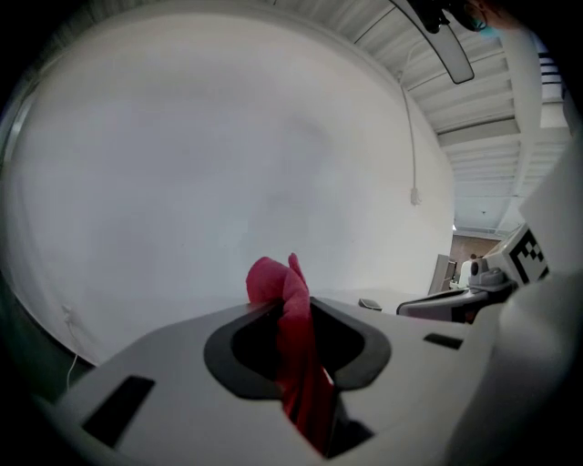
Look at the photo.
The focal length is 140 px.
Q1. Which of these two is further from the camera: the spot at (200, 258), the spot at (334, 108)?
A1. The spot at (334, 108).

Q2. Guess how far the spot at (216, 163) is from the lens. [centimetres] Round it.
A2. 31 cm.

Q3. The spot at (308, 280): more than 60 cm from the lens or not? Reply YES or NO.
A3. NO.

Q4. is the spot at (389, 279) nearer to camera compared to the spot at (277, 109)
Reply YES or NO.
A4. NO.

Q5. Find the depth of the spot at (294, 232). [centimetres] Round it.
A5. 41 cm.

